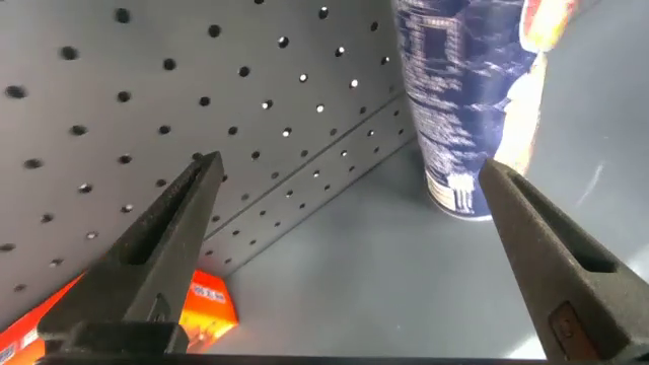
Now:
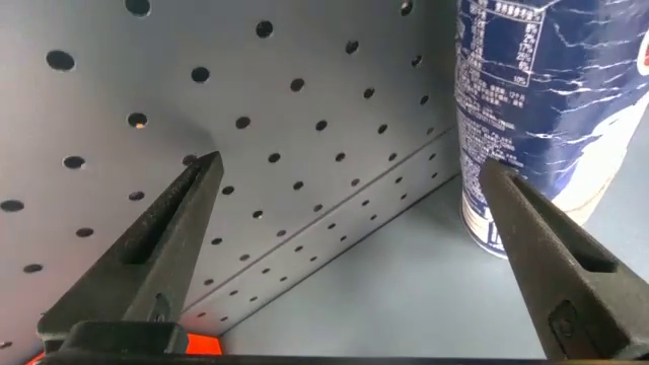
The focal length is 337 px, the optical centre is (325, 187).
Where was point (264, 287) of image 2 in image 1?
[261, 230]
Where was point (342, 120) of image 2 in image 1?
[318, 74]
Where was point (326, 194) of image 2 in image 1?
[308, 142]
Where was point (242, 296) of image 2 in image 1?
[244, 238]
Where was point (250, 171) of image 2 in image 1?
[249, 115]
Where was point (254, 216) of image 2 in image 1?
[252, 157]
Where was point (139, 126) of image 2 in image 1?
[167, 71]
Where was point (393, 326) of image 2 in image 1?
[370, 255]
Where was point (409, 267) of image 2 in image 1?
[382, 208]
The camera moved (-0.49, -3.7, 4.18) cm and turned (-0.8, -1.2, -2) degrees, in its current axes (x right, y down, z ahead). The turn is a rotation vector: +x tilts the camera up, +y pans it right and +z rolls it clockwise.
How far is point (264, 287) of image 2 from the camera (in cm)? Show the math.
Match in image 1: (261, 230)
Lens distortion: small
With the camera's turn undone = (261, 230) rotated by (0.8, 1.2, 2) degrees = (267, 223)
Shift in y = 223 - 287 = -64 px
Pixels from centre = 223 - 187 = 36 px
Depth = (focal length * move down - pixels from centre * move ahead) / shift = (337 * (-3.7) - 36 * 4.18) / (-64) = (-1246.9 - 150.48) / (-64) = -1397.38 / (-64) = 21.8 cm
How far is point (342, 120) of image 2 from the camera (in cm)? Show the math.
Match in image 1: (318, 74)
Lens distortion: small
With the camera's turn undone = (318, 74) rotated by (0.8, 1.2, 2) degrees = (329, 69)
Shift in y = 69 - 120 = -51 px
Pixels from centre = 69 - 187 = -118 px
Depth = (focal length * move down - pixels from centre * move ahead) / shift = (337 * (-3.7) - (-118) * 4.18) / (-51) = (-1246.9 - (-493.24)) / (-51) = -753.66 / (-51) = 14.8 cm
